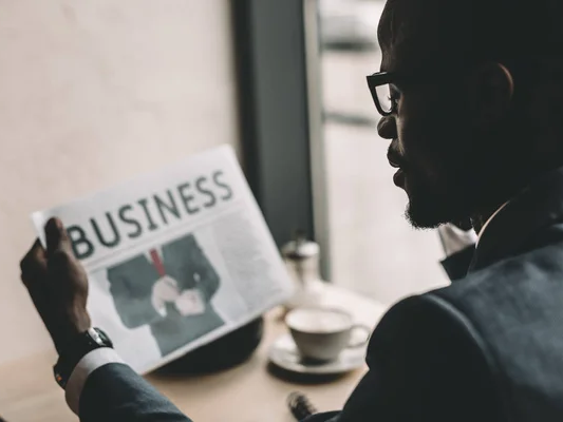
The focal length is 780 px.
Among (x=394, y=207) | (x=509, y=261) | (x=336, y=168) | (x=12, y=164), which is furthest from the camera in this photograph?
(x=394, y=207)

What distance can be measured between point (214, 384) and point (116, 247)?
0.78 feet

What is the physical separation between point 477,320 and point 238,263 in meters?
0.63

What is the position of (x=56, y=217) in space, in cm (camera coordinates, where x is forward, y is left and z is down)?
(99, 29, 1)

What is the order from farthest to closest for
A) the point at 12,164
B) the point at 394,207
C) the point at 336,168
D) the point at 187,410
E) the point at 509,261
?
1. the point at 394,207
2. the point at 336,168
3. the point at 12,164
4. the point at 187,410
5. the point at 509,261

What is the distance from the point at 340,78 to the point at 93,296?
0.84 metres

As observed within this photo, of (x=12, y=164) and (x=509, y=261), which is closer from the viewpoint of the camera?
(x=509, y=261)

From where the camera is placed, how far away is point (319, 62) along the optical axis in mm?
1551

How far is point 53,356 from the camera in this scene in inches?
49.0

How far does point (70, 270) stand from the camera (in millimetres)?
918

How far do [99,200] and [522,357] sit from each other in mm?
670

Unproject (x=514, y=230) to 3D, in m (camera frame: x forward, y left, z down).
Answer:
(0.66, -0.20, 0.02)

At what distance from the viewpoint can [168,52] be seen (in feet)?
4.53

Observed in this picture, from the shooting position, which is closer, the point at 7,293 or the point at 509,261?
the point at 509,261

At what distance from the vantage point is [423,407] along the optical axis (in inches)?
22.3

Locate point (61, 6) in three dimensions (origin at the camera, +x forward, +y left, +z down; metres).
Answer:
(1.26, 0.36, -0.33)

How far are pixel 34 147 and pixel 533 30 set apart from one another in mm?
869

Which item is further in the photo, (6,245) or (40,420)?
(6,245)

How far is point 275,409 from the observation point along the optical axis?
102 cm

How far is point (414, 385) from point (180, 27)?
98 centimetres

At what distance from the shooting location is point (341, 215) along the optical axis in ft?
5.65

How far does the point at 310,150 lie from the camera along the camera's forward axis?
1.55 meters

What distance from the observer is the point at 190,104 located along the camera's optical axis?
1.43 m
